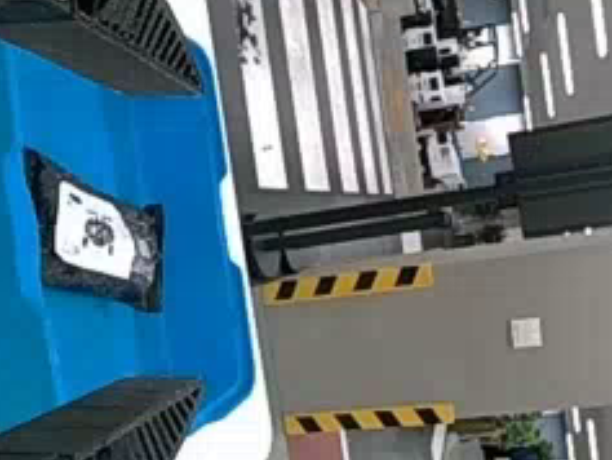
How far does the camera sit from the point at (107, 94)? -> I'd estimate 51.1 cm.
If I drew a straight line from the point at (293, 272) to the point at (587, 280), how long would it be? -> My estimate is 147.9 cm.
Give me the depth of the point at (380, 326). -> Approximately 251.2 cm.
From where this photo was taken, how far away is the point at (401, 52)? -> About 819.2 cm.
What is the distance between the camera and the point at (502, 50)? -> 1130.3 cm.
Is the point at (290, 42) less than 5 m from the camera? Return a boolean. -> true
